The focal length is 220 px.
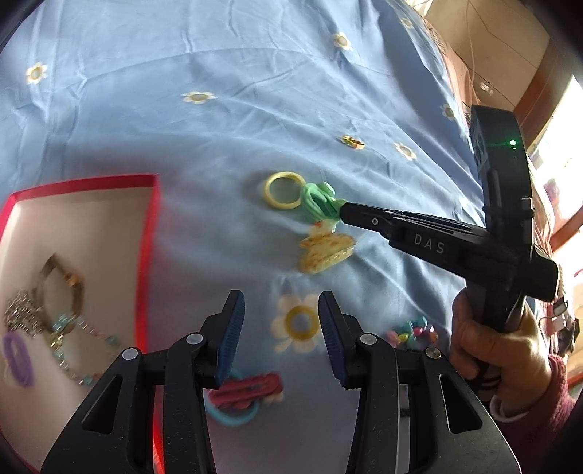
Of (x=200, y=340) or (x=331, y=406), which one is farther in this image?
(x=331, y=406)

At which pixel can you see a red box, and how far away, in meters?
(147, 255), 0.140 meters

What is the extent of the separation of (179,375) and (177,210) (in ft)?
0.487

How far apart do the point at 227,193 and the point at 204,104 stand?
156 millimetres

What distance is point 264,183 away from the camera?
7.71 inches

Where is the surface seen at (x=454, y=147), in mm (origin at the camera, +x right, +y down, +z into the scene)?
(433, -231, 404)

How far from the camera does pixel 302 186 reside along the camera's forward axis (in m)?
0.198

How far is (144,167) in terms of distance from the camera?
7.11 inches

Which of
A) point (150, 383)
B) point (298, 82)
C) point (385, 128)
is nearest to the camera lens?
point (150, 383)

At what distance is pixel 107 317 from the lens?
0.118m

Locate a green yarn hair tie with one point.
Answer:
[319, 201]

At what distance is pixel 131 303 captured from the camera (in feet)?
0.422

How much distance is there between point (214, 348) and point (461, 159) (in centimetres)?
63.1

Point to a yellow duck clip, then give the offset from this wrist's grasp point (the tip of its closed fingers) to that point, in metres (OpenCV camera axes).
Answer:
(324, 248), offset (0.032, -0.029, 0.036)

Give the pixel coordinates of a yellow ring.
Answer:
(283, 190)

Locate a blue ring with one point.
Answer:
[234, 420]

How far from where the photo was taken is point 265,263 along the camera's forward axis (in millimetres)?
170

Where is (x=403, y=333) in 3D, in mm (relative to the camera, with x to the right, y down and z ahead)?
(102, 78, 156)

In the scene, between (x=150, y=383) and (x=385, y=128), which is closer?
(x=150, y=383)

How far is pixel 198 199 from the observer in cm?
18.4

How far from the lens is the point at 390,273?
18.6 cm

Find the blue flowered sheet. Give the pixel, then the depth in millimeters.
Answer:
(218,127), 227 millimeters
